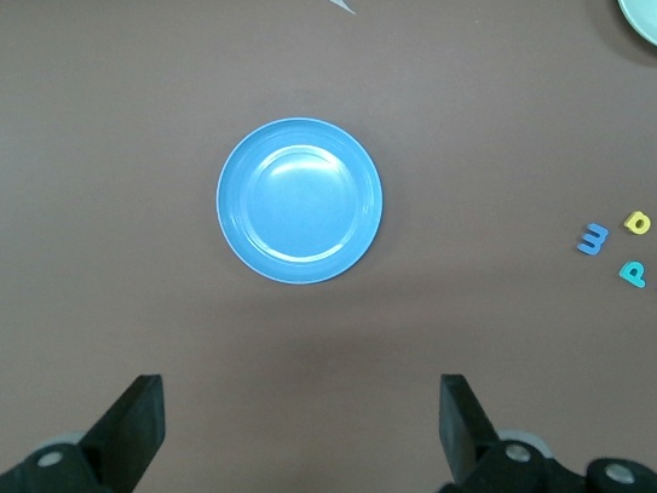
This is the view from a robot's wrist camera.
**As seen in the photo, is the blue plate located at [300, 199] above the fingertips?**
Yes.

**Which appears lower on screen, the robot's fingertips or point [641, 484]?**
Point [641, 484] is lower in the image.

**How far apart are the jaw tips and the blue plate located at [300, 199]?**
It measures 41.8 cm.

